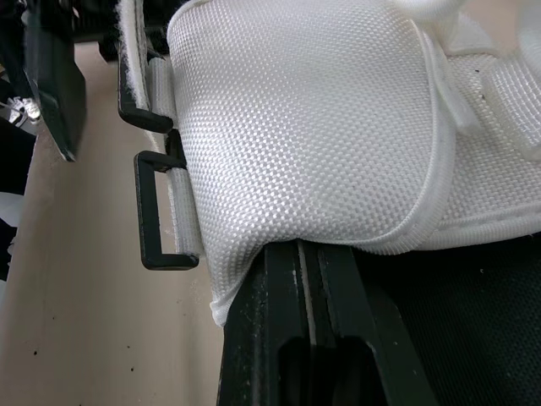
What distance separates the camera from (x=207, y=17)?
0.356 feet

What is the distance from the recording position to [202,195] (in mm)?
84

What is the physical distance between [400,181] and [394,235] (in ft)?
0.040

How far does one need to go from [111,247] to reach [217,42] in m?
0.104

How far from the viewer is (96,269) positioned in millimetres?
149

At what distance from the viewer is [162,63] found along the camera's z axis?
108 millimetres

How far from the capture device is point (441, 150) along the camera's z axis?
7.8cm

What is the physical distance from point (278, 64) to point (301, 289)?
0.212 ft

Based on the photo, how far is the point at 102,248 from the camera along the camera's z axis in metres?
0.154

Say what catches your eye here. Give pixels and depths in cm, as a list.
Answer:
- white strap (313, 127): 7.8 cm

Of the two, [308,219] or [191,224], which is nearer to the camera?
[308,219]

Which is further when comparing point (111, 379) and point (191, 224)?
point (111, 379)

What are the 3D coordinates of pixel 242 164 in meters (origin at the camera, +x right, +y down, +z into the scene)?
(-0.007, -0.009, 0.079)

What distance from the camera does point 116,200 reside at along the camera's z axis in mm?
166

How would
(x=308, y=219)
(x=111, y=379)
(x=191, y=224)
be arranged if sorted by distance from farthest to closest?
(x=111, y=379), (x=191, y=224), (x=308, y=219)

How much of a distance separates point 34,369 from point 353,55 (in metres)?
0.168

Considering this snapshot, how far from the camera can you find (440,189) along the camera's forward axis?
0.241 ft

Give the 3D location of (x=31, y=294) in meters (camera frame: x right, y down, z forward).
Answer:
(-0.113, 0.043, 0.155)
